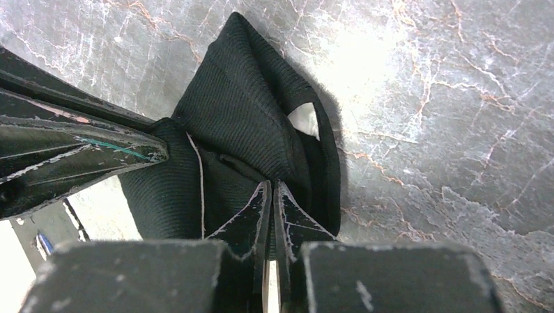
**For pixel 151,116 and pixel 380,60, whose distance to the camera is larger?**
Pixel 151,116

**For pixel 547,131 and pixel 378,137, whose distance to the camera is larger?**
Pixel 378,137

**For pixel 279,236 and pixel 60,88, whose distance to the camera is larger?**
Pixel 60,88

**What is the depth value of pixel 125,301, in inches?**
1.2 in

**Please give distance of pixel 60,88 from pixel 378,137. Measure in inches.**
5.5 in

